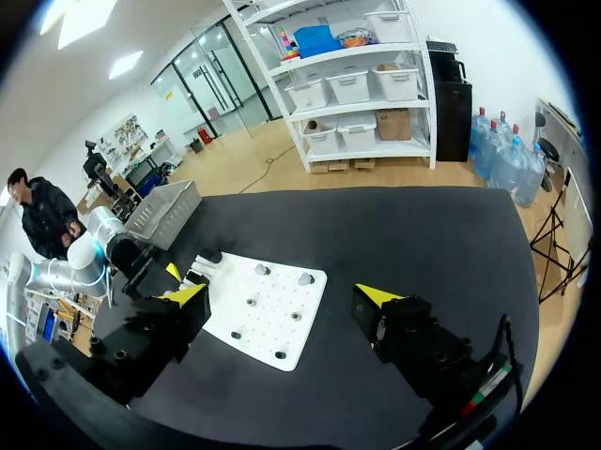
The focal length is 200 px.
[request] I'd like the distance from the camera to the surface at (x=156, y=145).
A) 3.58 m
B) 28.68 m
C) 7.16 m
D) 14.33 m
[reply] A)
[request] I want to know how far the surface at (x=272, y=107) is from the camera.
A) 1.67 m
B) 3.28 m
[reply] B)
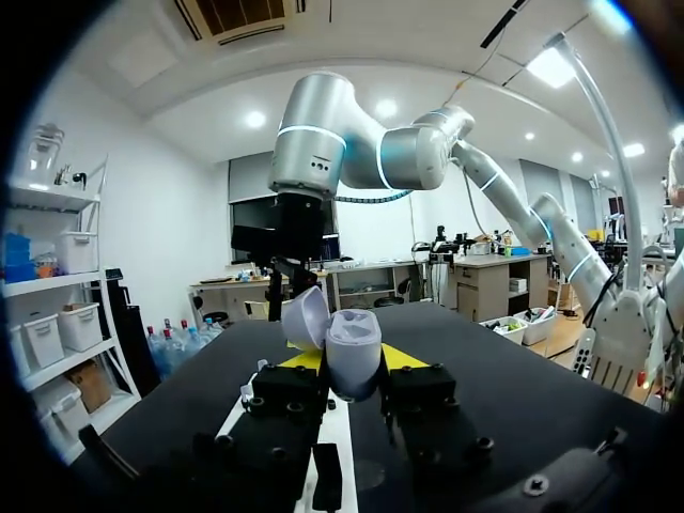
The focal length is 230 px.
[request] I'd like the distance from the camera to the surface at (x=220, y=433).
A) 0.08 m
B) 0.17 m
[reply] B)
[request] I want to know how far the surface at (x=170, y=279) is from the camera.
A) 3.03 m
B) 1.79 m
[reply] B)
